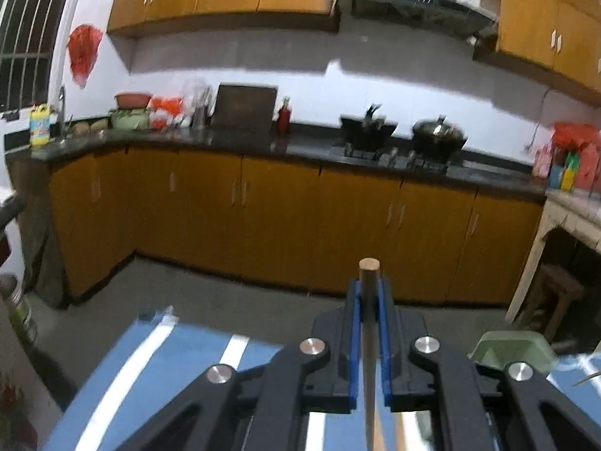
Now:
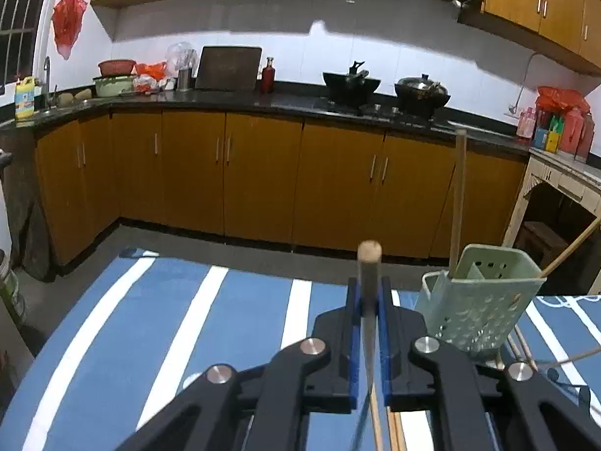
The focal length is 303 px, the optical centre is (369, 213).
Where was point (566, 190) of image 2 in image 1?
[582, 234]
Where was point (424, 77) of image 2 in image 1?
[440, 120]
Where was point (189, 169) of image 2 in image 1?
[205, 210]
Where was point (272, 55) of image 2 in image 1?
[288, 95]
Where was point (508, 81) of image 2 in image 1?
[524, 119]
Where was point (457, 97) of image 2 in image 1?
[473, 138]
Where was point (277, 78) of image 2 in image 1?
[293, 119]
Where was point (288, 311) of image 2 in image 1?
hidden
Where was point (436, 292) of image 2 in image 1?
hidden
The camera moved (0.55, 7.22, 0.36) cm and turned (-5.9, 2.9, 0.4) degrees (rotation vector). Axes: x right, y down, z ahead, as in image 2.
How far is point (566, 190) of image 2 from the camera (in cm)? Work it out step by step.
Same point in image 1: (582, 234)
Lens distortion: too large to triangulate
Depth by eye ~ 111.8 cm
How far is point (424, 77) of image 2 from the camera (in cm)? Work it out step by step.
Same point in image 1: (440, 120)
Lens distortion: too large to triangulate
Depth by eye ~ 154.0 cm
